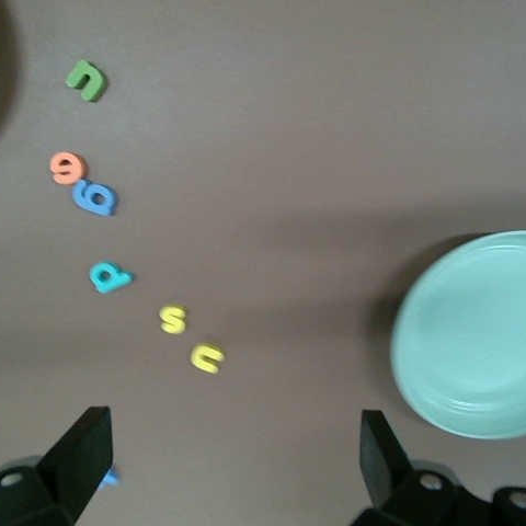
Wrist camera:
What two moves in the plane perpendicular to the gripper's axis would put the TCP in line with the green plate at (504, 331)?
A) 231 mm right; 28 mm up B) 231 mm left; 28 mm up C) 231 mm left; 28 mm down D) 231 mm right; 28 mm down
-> D
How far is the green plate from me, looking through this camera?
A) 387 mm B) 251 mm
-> A
